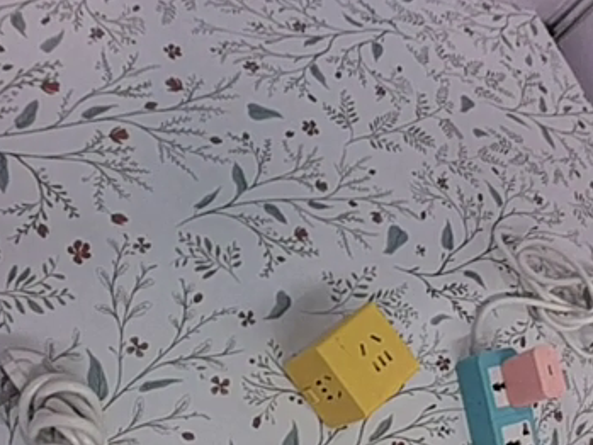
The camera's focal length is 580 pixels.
Q1. From this vantage point, how far off is the spot at (199, 359)?
a: 115.1 centimetres
b: 38.7 centimetres
c: 66.7 centimetres
A1. b

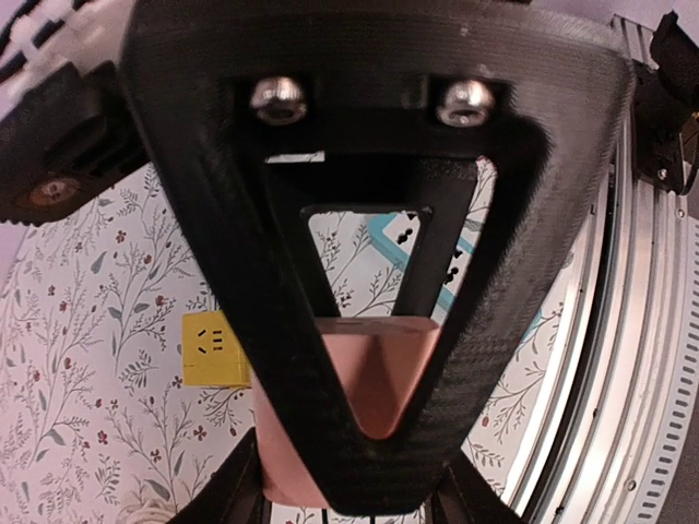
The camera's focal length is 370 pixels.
Q2. From this vantage point, how far off is the spot at (176, 253)?
a: 17.6 centimetres
b: 37.0 centimetres
A2. b

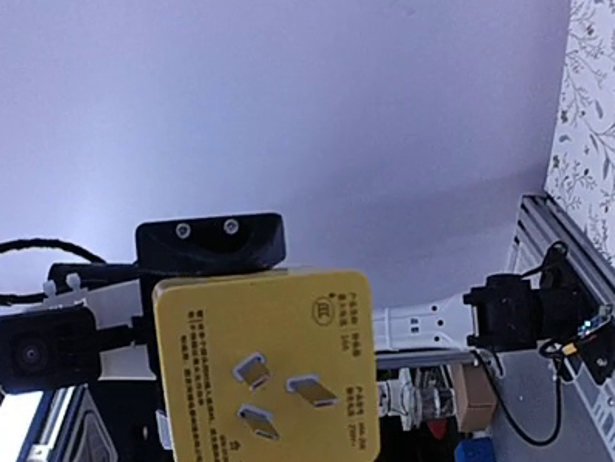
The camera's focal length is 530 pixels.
Q3. From this vantage point, how far off is the spot at (387, 275)?
a: 121.3 centimetres
b: 81.6 centimetres
A3. b

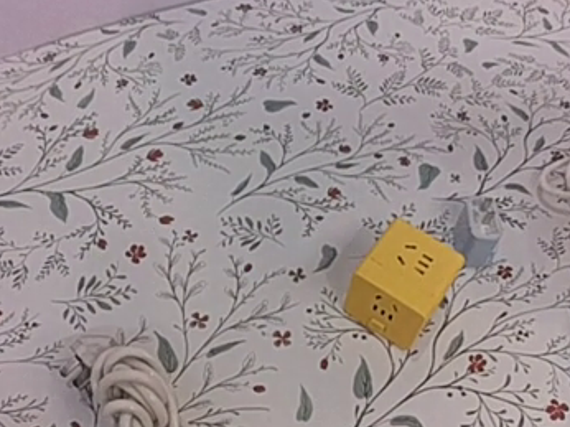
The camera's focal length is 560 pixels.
Q4. From this vantage point, how far off is the spot at (511, 50)?
a: 125.4 centimetres
b: 31.4 centimetres
c: 15.7 centimetres
d: 62.7 centimetres
A4. d

